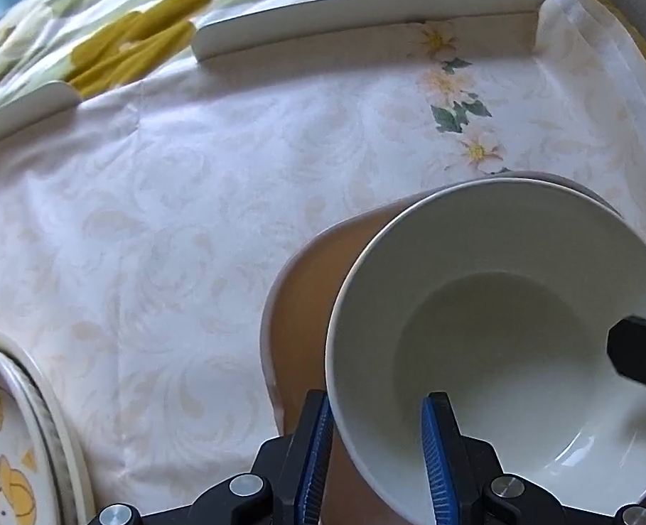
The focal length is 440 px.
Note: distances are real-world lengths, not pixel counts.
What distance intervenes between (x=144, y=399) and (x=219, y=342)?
0.053 metres

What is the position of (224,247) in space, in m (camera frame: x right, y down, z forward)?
(-0.056, -0.009, 0.244)

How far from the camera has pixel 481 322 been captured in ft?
0.478

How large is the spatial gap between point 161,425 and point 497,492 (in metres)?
0.183

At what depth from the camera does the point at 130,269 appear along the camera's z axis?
246mm

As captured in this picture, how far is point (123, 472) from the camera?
194 millimetres

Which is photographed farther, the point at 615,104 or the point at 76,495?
the point at 615,104

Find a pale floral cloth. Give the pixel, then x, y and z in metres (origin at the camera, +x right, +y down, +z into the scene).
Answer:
[180,229], at (-0.086, -0.021, 0.253)

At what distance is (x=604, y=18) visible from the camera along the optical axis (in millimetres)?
220

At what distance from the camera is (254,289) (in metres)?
0.230

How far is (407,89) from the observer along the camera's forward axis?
28.6 cm

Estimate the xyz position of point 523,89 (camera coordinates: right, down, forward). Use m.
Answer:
(0.142, -0.130, 0.277)

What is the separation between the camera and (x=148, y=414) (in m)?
0.207

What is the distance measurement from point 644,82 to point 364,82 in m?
0.191

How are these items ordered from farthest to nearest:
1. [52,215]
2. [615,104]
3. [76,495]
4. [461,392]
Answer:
[52,215]
[615,104]
[76,495]
[461,392]

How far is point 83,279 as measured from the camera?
247 mm

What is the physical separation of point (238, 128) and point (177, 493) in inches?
8.89

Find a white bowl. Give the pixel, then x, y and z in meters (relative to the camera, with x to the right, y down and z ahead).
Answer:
(510, 349), at (0.067, 0.031, 0.144)

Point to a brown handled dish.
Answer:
(308,314)

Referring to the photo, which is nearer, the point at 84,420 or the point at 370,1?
the point at 84,420
